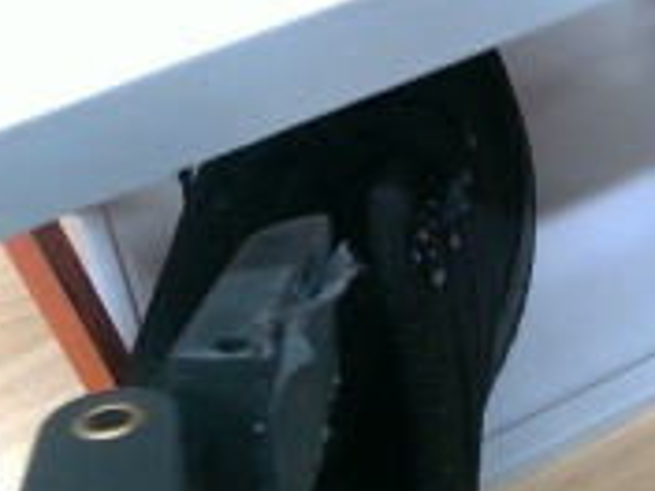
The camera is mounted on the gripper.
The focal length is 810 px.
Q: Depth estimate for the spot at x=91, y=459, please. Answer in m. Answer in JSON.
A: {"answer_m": 0.066}
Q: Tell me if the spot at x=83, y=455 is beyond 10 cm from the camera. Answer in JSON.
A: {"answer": false}
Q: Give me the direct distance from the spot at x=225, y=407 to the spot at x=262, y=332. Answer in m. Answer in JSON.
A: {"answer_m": 0.008}
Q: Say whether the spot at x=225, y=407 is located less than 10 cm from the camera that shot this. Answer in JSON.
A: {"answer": true}
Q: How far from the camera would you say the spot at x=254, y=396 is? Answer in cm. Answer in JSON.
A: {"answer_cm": 7.4}
